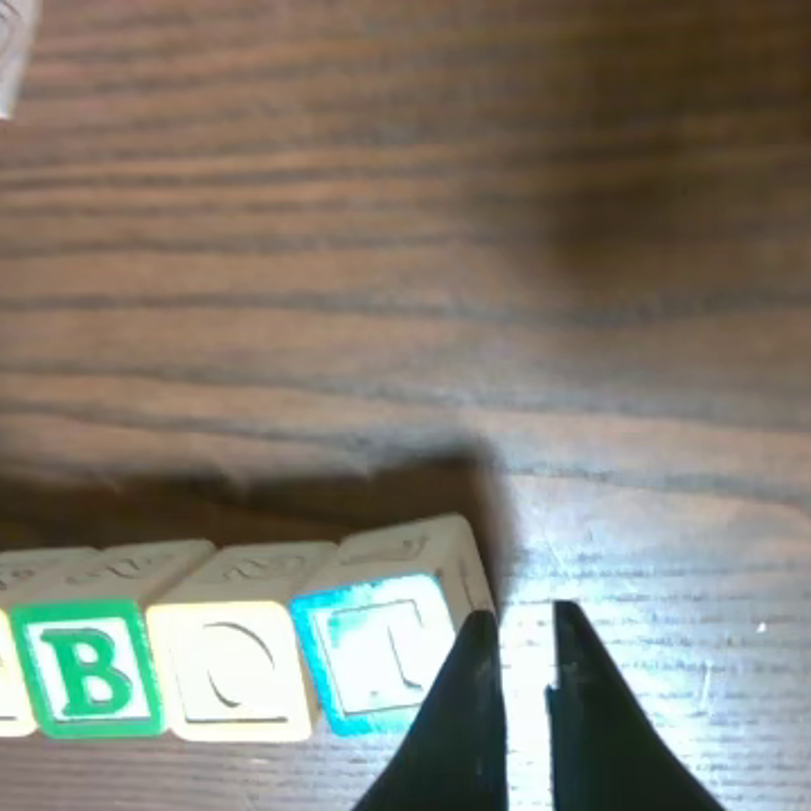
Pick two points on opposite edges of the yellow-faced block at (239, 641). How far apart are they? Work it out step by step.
Real size ≈ 3.9 cm
Edge pixels: (239, 548), (239, 740)
Size in pixels = 740 − 548 = 192 px
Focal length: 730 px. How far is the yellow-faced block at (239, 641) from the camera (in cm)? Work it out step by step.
Depth = focal length × real size / size in pixels = 730 × 3.9 / 192 = 14.8 cm
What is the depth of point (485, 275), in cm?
14.9
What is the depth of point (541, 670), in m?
0.164
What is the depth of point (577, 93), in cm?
14.0
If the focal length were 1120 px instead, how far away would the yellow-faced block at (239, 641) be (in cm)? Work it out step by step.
Depth = focal length × real size / size in pixels = 1120 × 3.9 / 192 = 22.8 cm
